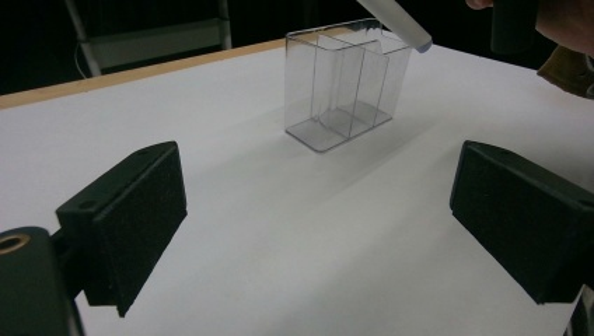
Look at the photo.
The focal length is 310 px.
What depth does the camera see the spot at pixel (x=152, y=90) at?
41.3 centimetres
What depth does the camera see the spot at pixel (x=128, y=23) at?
175.7 centimetres
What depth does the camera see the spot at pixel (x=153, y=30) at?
165.3 centimetres
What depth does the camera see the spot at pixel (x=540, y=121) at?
38.0 centimetres
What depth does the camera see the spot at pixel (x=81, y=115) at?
35.3 centimetres
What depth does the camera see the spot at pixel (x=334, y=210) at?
24.9 centimetres
